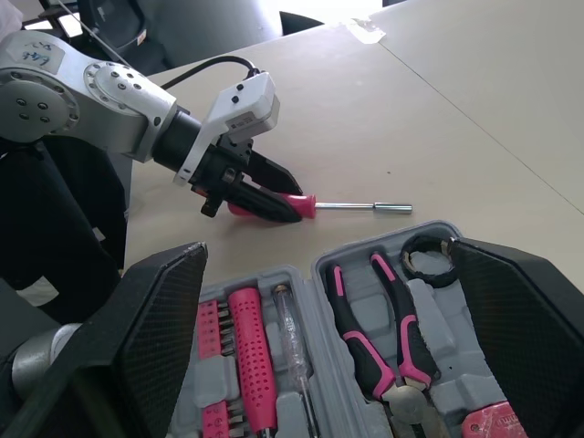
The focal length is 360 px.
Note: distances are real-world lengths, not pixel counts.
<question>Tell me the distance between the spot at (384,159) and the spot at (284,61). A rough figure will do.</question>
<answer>Roughly 308 mm.</answer>
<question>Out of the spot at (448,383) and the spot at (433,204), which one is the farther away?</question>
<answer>The spot at (433,204), I'd say.</answer>
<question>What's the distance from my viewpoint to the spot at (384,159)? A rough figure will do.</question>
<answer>Depth: 390 mm.</answer>
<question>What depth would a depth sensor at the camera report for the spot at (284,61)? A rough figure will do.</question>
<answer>The spot at (284,61) sits about 597 mm away.</answer>
